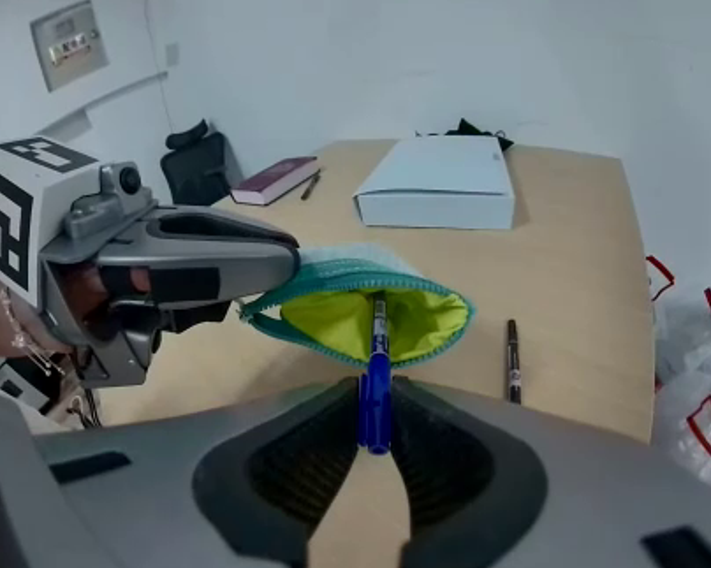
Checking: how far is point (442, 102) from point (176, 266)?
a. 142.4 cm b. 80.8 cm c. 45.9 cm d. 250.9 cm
b. 80.8 cm
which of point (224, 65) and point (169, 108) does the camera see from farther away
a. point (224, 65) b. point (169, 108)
b. point (169, 108)
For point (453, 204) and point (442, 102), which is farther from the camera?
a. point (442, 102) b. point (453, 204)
a. point (442, 102)
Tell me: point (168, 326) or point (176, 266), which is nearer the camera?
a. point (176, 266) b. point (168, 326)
a. point (176, 266)
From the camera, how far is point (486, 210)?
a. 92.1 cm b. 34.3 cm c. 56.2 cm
b. 34.3 cm
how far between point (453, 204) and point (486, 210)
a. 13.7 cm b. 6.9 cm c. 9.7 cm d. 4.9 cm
d. 4.9 cm
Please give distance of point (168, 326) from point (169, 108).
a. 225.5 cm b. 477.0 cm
a. 225.5 cm
